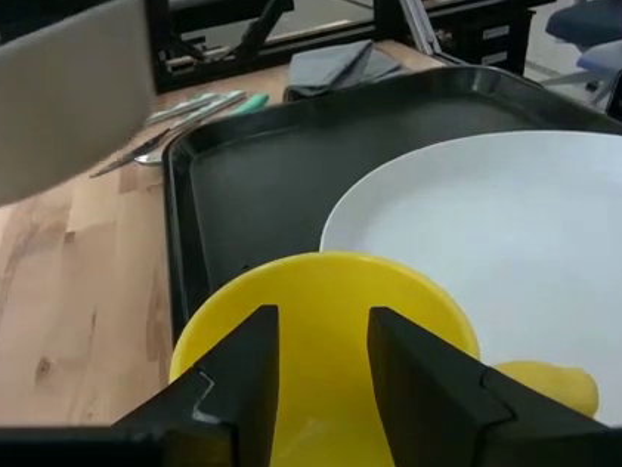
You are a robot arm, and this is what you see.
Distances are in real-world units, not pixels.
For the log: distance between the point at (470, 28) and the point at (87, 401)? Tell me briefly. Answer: I'd say 75.9 centimetres.
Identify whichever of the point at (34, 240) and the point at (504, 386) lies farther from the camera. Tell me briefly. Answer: That's the point at (34, 240).
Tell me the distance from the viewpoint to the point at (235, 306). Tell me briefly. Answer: Close to 17.5 centimetres.
